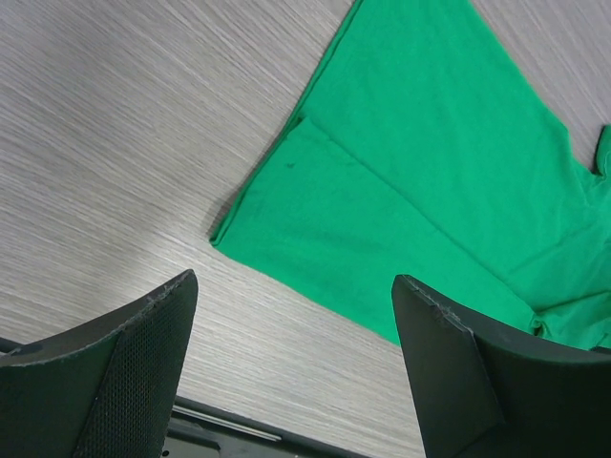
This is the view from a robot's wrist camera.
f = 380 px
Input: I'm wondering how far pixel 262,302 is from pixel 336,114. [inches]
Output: Around 6.9 inches.
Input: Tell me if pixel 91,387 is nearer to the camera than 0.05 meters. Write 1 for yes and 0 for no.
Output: 0
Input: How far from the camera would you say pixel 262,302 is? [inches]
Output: Estimated at 13.1 inches.
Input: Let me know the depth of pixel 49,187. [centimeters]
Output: Somewhere near 25.2 centimeters.
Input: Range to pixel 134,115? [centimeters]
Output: Roughly 26.2 centimeters.
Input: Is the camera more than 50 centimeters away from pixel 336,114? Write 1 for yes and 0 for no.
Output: 0
